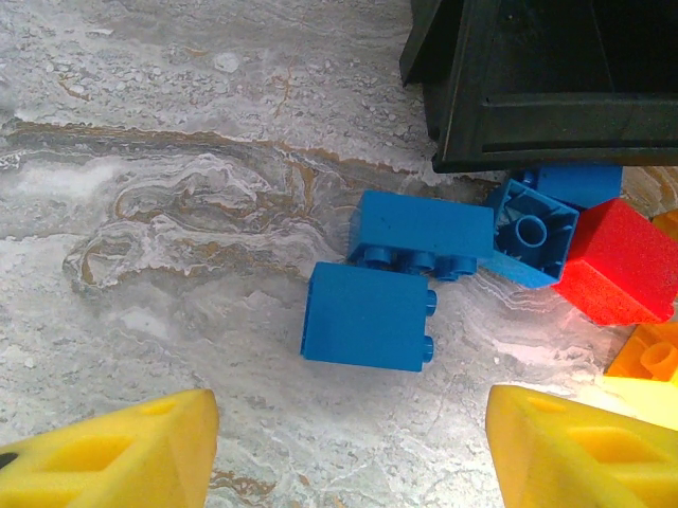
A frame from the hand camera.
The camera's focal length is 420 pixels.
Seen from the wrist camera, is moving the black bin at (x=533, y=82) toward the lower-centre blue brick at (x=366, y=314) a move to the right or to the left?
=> Left.
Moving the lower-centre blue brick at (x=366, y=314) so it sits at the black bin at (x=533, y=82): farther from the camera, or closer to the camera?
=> Farther.
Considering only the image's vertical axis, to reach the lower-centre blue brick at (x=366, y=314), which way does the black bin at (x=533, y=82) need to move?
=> Down.
